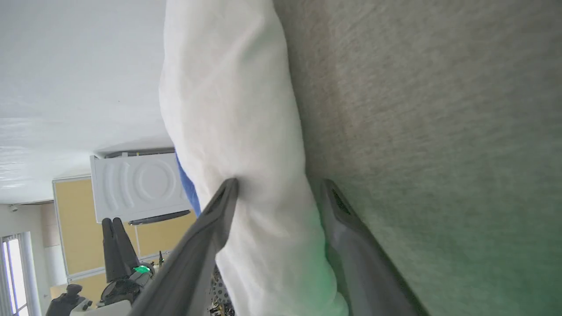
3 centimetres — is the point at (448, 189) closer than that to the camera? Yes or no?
No
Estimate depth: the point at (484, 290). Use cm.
Relative to the camera, the point at (484, 290) sits at a depth of 6.4 centimetres.
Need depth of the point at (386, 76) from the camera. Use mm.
Along the camera's viewing axis, the point at (386, 76) is 79 millimetres out.
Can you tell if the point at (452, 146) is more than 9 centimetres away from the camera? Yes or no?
No
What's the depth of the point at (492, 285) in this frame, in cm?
Measured from the camera, the point at (492, 285) is 6.2 centimetres away.
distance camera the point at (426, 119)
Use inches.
The camera is separated from the point at (426, 119) by 2.8 inches.
